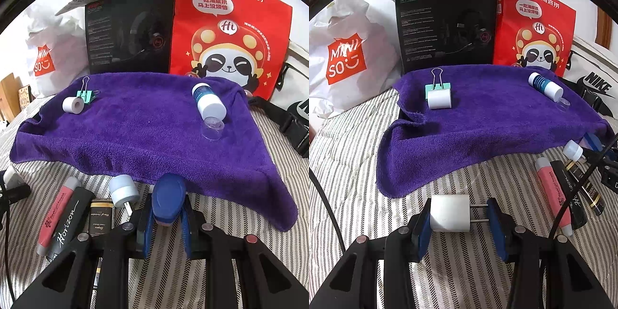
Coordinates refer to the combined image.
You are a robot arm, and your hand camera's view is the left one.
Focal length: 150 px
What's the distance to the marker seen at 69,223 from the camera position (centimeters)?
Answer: That's 9.9 cm.
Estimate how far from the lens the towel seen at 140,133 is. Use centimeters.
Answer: Around 17.9 cm.
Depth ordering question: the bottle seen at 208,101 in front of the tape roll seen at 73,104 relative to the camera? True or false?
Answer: True
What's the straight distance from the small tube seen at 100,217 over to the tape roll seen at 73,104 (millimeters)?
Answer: It comes to 190 mm.
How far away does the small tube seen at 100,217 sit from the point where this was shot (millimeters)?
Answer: Around 106 mm.
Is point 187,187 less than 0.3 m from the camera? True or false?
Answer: True
